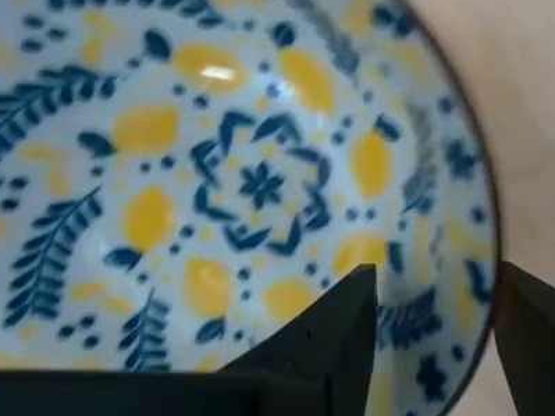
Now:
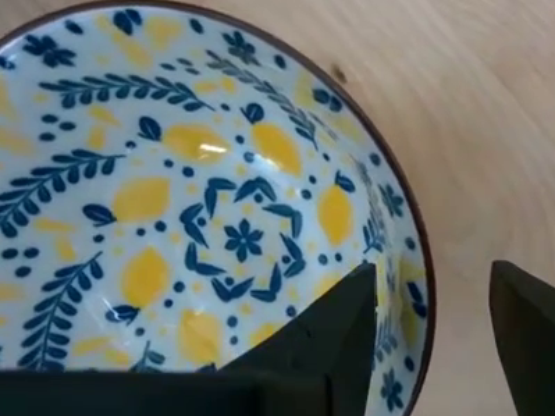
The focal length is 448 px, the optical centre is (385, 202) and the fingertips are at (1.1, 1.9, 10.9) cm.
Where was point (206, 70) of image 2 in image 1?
out of view
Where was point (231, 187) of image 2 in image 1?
[250, 123]
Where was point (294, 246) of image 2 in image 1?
[318, 198]
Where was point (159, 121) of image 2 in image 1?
[168, 37]
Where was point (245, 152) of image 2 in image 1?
[270, 83]
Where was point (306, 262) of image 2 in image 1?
[331, 216]
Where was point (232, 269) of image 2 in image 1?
[247, 217]
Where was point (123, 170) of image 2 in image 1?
[124, 94]
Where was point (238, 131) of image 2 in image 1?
[263, 56]
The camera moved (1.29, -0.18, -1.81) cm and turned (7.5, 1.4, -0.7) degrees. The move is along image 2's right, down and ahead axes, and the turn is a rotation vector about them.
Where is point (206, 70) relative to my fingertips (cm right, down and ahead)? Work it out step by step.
Same point in image 1: out of view, so can't triangulate
Depth by eye ≈ 11.5 cm
Right of the camera = (x - centre x) · depth / focal length = (206 - 385) · 11.5 / 448 = -4.6 cm
Down from the camera = (y - centre y) · depth / focal length = (70 - 202) · 11.5 / 448 = -3.4 cm
From the fingertips = (right, down, depth) - fingertips = (-4.6, -3.4, 11.5) - (1.1, 1.9, 10.9) = (-5.7, -5.3, 0.6) cm
Between the fingers? no
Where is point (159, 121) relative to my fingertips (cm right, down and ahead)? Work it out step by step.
Same point in image 1: (168, 37)
Lens distortion: small, but the shift is too small to rely on once the turn is undone
Depth by eye ≈ 13.0 cm
Right of the camera = (x - centre x) · depth / focal length = (159 - 385) · 13.0 / 448 = -6.6 cm
Down from the camera = (y - centre y) · depth / focal length = (121 - 202) · 13.0 / 448 = -2.4 cm
From the fingertips = (right, down, depth) - fingertips = (-6.6, -2.4, 13.0) - (1.1, 1.9, 10.9) = (-7.7, -4.3, 2.1) cm
Between the fingers? no
